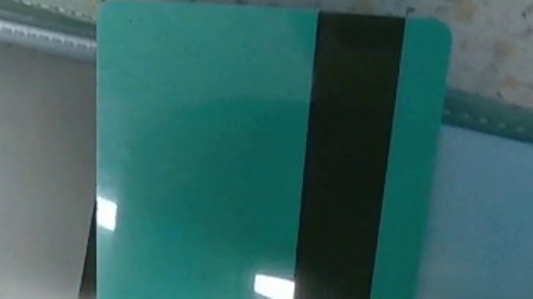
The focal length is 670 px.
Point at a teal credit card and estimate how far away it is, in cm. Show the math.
Pixel: (269, 134)
Edges: (96, 237), (418, 263)
Size in the image = sqrt((418 - 96)**2 + (263 - 237)**2) = 323 px
True size ~ 5.4 cm
Depth = focal length * true size / size in the image = 670 * 5.4 / 323 = 11.2 cm
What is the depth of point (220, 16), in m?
0.100
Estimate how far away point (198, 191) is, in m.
0.108
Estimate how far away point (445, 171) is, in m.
0.103
